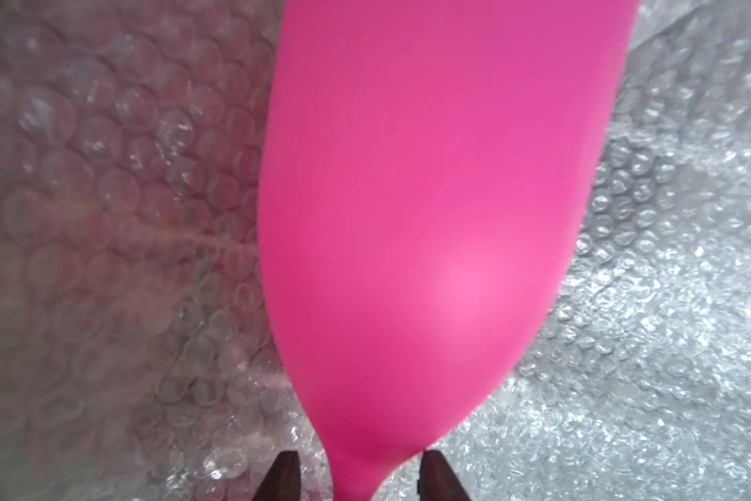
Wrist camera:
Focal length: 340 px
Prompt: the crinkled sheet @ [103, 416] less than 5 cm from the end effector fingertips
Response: No

